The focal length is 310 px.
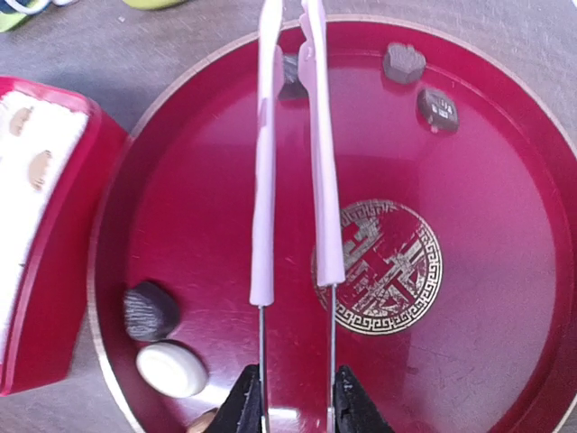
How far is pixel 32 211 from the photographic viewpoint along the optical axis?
6.04 inches

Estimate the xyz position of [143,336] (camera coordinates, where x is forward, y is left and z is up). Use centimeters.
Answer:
(13.3, 7.5, -6.1)

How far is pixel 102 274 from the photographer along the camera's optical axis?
14.0cm

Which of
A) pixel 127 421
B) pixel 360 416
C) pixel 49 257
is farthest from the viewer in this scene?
pixel 127 421

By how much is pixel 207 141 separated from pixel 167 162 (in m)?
0.028

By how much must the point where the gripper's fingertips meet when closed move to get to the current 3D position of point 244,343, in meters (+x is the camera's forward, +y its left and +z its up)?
(0.053, 0.026, -0.011)

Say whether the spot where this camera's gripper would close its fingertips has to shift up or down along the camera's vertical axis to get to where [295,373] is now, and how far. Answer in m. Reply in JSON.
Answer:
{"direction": "down", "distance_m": 0.026}

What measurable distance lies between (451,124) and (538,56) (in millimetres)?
153

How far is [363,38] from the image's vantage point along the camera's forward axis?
17.3cm

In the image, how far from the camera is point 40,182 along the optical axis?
158 mm

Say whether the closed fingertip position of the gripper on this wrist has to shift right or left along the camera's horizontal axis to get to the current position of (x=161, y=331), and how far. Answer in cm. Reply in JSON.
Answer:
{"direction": "left", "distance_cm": 6.8}

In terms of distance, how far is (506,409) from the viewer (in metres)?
0.124

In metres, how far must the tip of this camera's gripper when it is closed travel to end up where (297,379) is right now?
0.056

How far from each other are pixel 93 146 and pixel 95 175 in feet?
0.053

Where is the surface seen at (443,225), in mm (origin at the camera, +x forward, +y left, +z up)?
(153, -82, -6)

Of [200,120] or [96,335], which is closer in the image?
[96,335]

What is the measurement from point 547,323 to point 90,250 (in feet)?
0.881

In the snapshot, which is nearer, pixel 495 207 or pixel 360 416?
pixel 360 416

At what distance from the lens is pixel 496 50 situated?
18.6cm

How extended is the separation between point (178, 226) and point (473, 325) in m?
0.173

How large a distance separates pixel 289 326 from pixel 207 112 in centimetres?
13.4

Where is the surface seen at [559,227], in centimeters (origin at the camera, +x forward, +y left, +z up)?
(14.7, -17.5, -0.9)

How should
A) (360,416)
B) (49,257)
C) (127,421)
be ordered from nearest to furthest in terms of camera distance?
(360,416), (49,257), (127,421)

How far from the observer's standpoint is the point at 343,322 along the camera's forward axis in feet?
0.476

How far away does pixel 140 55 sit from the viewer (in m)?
0.203

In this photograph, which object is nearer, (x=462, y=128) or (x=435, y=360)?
(x=435, y=360)

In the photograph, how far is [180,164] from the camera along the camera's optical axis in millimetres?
172
